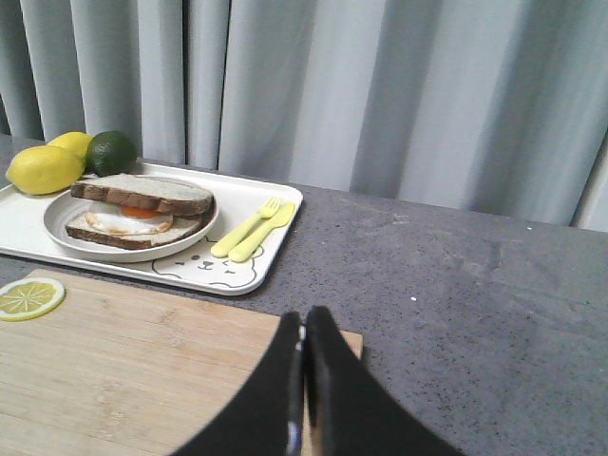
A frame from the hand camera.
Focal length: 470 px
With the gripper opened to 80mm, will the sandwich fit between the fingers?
No.

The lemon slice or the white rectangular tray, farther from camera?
The white rectangular tray.

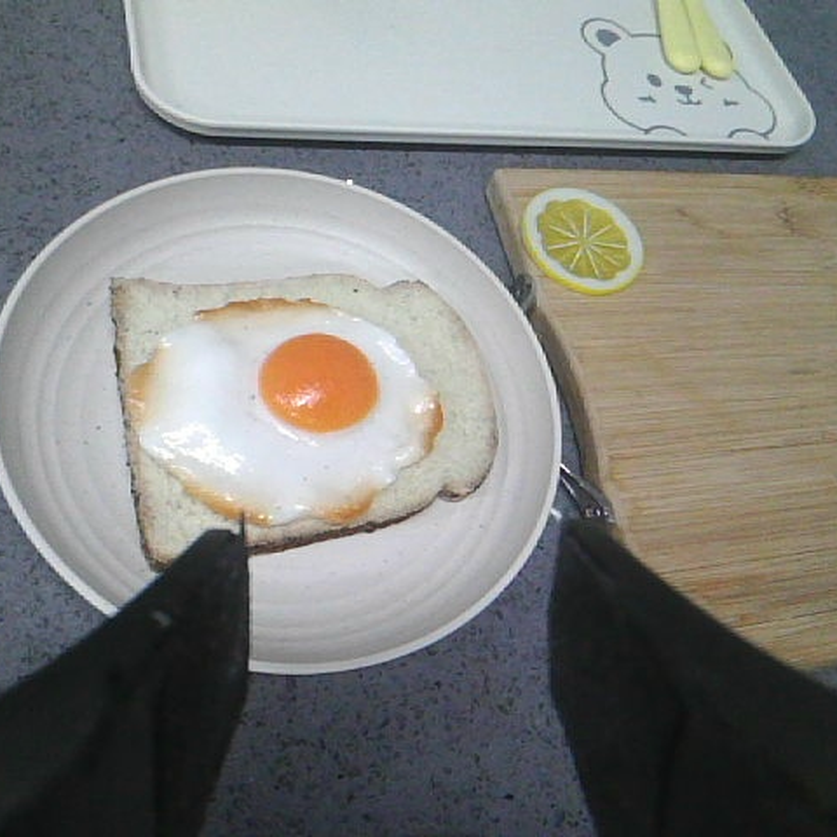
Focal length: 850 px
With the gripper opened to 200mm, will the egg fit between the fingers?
Yes.

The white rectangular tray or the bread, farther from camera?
The white rectangular tray.

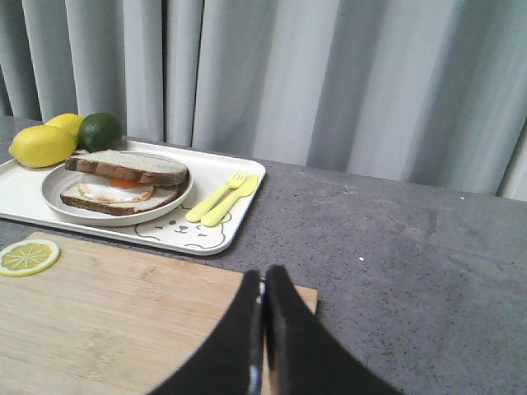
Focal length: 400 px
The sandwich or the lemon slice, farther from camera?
The sandwich.

